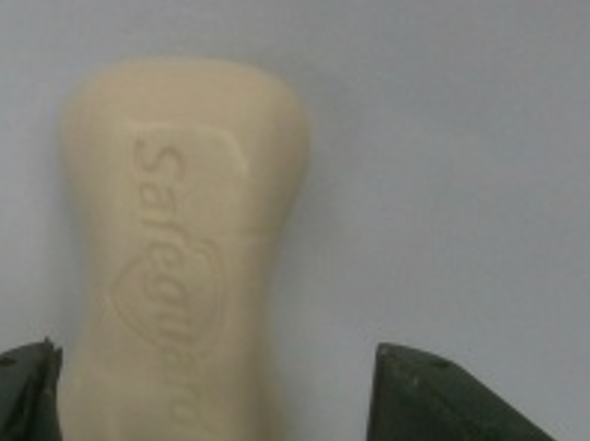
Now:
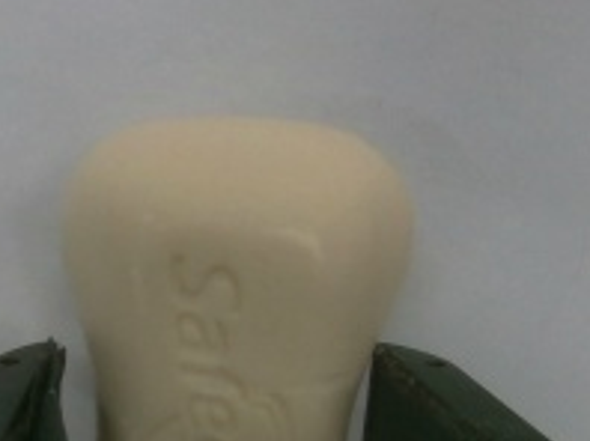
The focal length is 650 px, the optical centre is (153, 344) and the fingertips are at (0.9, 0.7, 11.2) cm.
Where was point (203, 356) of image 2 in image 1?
[158, 214]
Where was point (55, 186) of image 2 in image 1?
[55, 119]
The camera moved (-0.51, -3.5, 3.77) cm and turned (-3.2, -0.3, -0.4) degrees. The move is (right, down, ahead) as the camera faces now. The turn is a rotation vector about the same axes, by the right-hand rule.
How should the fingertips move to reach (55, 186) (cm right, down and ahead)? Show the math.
In image 1: (55, 119)
Lens distortion: small
Without the rotation = (55, 119) rotated by (3.2, 0.3, 0.4) degrees = (58, 77)
Shift in y = 77 - 186 = -109 px
Pixels from centre = 77 - 344 = -267 px
Depth = (focal length * move down - pixels from centre * move ahead) / shift = (650 * (-3.5) - (-267) * 3.77) / (-109) = (-2275 - (-1006.59)) / (-109) = -1268.41 / (-109) = 11.6 cm
Right of the camera = (x - centre x) * depth / focal length = (55 - 153) * 11.6 / 650 = -1.7 cm
Down from the camera = (y - centre y) * depth / focal length = (186 - 344) * 11.6 / 650 = -2.8 cm
From the fingertips = (right, down, depth) - fingertips = (-1.7, -2.8, 11.6) - (0.9, 0.7, 11.2) = (-2.6, -3.5, 0.4) cm
Between the fingers? no
